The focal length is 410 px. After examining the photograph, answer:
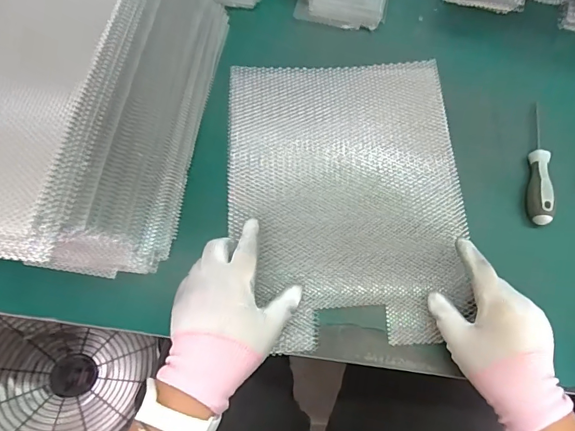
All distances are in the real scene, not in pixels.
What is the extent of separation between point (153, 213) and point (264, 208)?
0.11 metres

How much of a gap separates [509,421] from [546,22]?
1.619 ft

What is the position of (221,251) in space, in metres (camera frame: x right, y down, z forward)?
(-0.059, 0.034, 0.400)

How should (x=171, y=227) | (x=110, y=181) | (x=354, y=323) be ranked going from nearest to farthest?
(x=110, y=181) → (x=354, y=323) → (x=171, y=227)

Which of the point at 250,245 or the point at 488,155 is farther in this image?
the point at 488,155

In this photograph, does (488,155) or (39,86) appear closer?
(39,86)

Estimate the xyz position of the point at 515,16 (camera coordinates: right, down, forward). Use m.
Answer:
(0.301, -0.264, 0.516)

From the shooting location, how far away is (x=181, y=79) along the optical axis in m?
0.47

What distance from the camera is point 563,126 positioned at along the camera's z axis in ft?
1.50

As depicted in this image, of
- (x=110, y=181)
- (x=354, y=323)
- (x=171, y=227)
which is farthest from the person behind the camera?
(x=171, y=227)

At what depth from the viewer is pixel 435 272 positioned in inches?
16.29

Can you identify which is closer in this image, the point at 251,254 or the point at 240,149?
the point at 251,254

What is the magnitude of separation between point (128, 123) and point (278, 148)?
15.3cm

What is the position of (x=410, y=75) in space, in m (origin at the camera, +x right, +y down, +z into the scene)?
(0.148, -0.167, 0.482)

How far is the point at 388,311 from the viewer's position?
41.1 centimetres

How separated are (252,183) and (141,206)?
11.0cm

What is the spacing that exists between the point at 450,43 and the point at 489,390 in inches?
16.53

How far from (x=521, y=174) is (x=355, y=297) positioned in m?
0.24

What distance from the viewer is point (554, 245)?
42.2cm

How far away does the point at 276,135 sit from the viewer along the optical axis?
476 millimetres

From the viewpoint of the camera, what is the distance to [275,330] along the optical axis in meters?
0.38

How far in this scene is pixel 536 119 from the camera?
0.46 m

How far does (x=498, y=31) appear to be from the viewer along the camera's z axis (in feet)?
1.68
